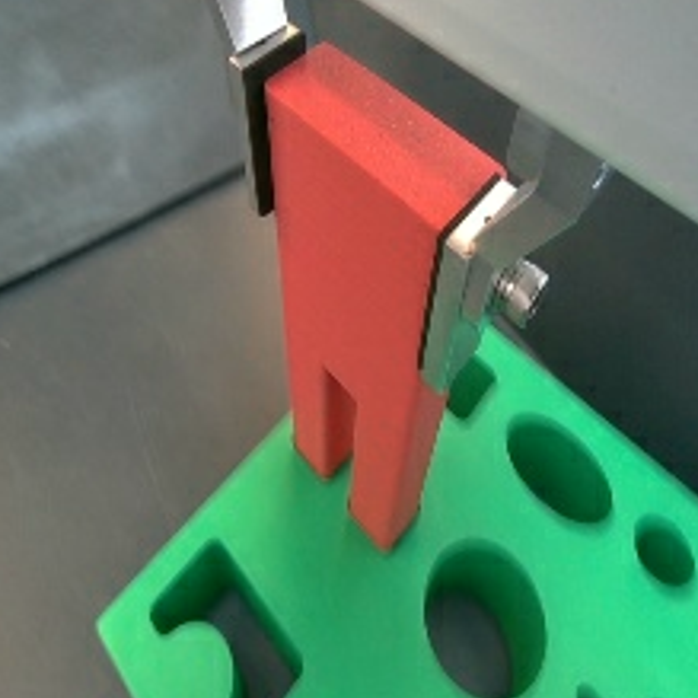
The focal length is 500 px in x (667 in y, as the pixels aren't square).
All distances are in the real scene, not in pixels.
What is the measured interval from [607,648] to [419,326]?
0.160 meters

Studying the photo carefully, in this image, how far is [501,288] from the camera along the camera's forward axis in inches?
4.28

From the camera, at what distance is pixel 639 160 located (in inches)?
2.77

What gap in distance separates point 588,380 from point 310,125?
26.9 centimetres

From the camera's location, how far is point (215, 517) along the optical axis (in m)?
0.231

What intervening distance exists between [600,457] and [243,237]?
279 mm

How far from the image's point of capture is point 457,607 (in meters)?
0.263

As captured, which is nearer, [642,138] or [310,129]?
[642,138]

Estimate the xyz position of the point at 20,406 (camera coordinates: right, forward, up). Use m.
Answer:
(-0.213, 0.313, -0.028)

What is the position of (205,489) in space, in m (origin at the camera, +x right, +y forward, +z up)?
(-0.086, 0.293, -0.063)

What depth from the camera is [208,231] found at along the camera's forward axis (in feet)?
1.314

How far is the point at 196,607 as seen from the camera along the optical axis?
24.1 centimetres

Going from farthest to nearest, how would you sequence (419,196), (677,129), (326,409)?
(326,409) > (419,196) > (677,129)

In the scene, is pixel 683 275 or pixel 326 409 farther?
pixel 683 275

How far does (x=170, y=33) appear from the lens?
1.348 feet

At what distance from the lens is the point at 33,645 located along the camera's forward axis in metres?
0.246

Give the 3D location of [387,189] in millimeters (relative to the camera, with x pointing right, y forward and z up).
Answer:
(9, 114, 27)

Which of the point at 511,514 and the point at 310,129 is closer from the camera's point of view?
the point at 310,129

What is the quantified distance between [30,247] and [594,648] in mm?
405

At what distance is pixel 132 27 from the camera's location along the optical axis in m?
0.398

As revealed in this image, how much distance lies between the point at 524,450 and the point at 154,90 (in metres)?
0.350

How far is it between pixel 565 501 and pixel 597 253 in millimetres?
115

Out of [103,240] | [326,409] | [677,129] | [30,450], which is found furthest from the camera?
[103,240]
